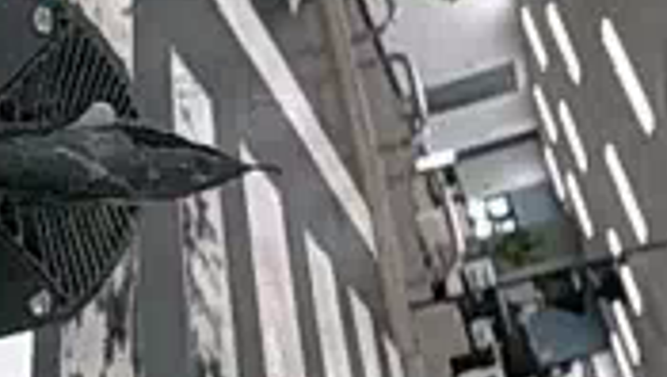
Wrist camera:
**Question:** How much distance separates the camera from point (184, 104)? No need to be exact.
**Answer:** Maybe 3.42 m.

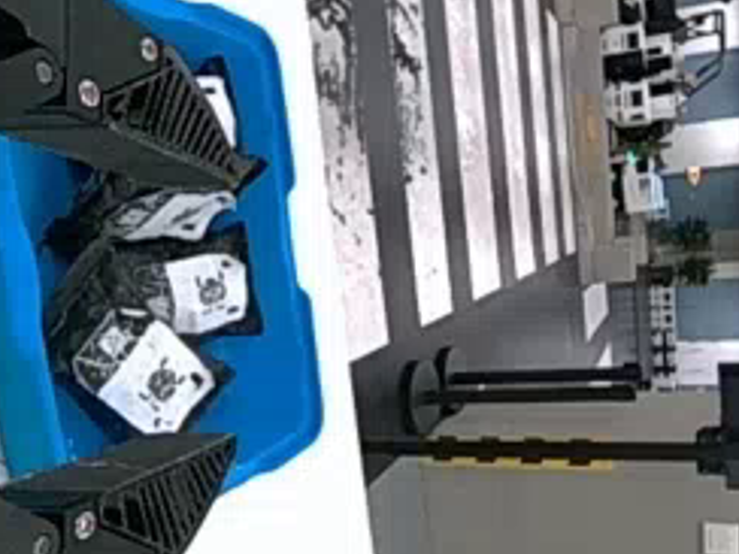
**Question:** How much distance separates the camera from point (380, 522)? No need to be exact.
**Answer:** Maybe 2.36 m.

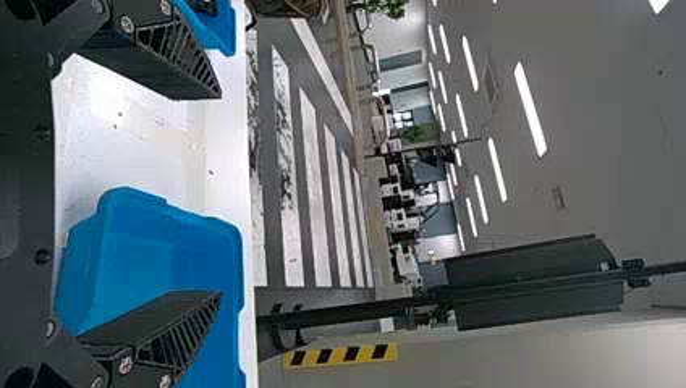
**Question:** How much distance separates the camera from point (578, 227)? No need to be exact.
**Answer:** Maybe 3.74 m.

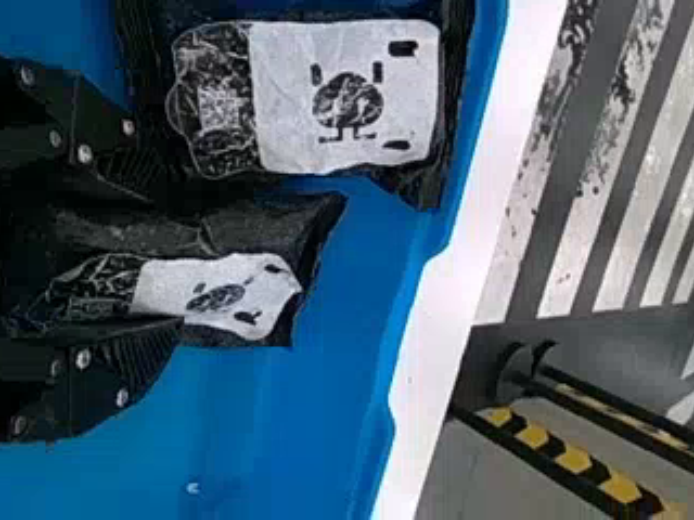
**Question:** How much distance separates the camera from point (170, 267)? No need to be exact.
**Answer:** Maybe 0.16 m.

